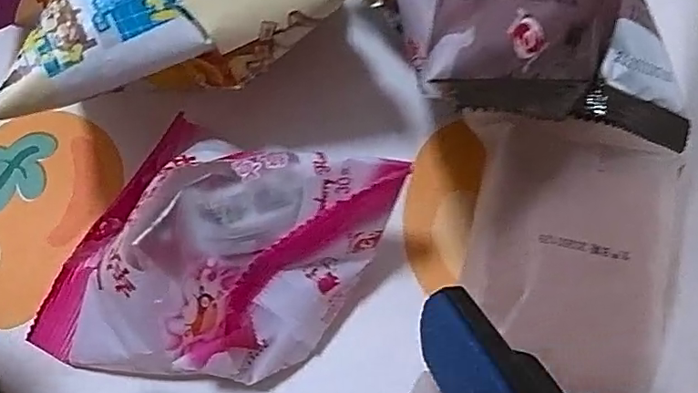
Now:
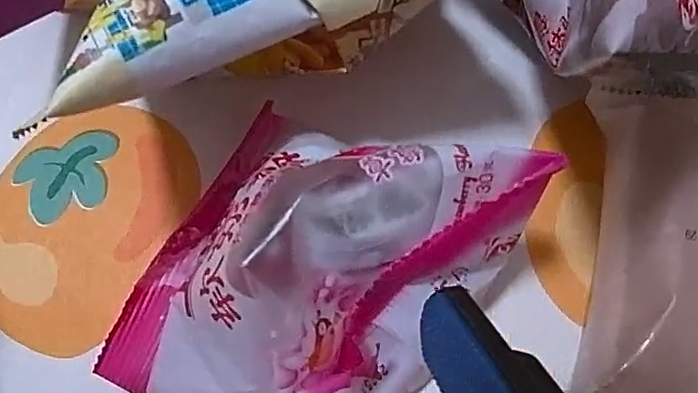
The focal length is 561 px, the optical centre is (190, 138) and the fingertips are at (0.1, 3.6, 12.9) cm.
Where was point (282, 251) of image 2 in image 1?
[172, 237]
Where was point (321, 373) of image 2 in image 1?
[205, 341]
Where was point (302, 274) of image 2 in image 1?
[187, 255]
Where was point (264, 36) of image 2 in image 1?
[164, 58]
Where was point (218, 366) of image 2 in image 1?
[123, 333]
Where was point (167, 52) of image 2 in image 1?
[81, 71]
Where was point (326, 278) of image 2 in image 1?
[208, 260]
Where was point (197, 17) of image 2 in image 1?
[108, 42]
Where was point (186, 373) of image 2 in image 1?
[99, 340]
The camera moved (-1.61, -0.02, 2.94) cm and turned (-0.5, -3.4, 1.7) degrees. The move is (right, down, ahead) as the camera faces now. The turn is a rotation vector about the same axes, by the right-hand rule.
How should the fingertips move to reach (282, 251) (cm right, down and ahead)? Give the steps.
In image 1: (172, 237)
Lens distortion: small
Corrected for the turn = (172, 237) rotated by (0.5, 3.4, -1.7) degrees = (208, 232)
Parallax in x = 208 - 282 = -74 px
Pixels from centre = 208 - 190 = 18 px
Depth = (focal length * move right - pixels from centre * move ahead) / parallax = (561 * (-1.61) - 18 * 2.94) / (-74) = (-903.21 - 52.92) / (-74) = -956.13 / (-74) = 12.9 cm
Right of the camera = (x - centre x) * depth / focal length = (282 - 190) * 12.9 / 561 = 2.1 cm
Down from the camera = (y - centre y) * depth / focal length = (251 - 138) * 12.9 / 561 = 2.6 cm
From the fingertips = (right, down, depth) - fingertips = (2.1, 2.6, 12.9) - (0.1, 3.6, 12.9) = (2.0, -1.0, 0.0) cm
If I closed now, would that point be between the fingertips? maybe
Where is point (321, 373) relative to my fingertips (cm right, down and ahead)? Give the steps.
In image 1: (205, 341)
Lens distortion: too large to triangulate
Estimated depth: about 12.2 cm
Right of the camera: about 3.1 cm
Down from the camera: about 5.6 cm
From the fingertips = (right, down, depth) - fingertips = (3.1, 5.6, 12.2) - (0.1, 3.6, 12.9) = (3.0, 2.0, -0.7) cm
If I closed now, would that point be between the fingertips? maybe
